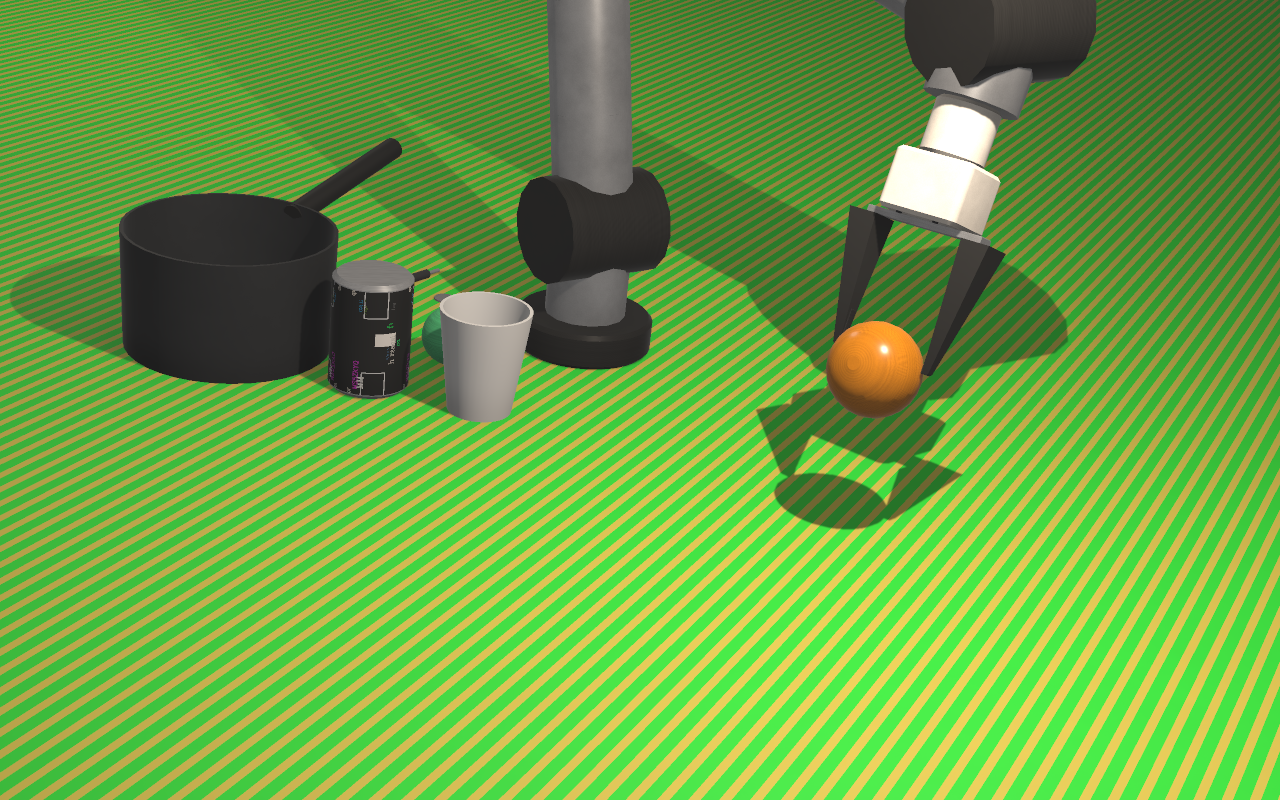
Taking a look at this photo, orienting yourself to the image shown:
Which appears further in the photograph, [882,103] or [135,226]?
[882,103]

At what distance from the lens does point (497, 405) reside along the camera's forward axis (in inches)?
69.69

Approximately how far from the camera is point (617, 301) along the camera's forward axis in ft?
6.307

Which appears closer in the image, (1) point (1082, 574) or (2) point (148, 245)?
(1) point (1082, 574)

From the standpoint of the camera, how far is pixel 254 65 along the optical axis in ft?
9.100

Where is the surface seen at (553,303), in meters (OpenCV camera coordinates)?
(-0.084, -0.094, 1.924)

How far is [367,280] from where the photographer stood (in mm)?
1761

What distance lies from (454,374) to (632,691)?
1.509 feet

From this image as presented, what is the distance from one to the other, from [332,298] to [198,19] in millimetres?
1350

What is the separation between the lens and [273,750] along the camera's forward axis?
128.2cm

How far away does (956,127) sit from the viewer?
1.554 metres

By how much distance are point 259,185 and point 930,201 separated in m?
1.013

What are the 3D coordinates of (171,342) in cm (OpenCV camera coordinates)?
(-42.3, -5.2, 178.0)

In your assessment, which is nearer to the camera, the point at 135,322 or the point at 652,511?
the point at 652,511

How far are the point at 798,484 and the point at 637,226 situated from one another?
32.0 centimetres

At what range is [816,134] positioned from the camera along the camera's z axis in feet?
9.024

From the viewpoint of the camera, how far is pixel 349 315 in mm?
1761

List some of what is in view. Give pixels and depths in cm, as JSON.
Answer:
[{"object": "pot", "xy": [234, 301], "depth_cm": 175.9}, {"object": "can", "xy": [370, 329], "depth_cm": 176.2}]
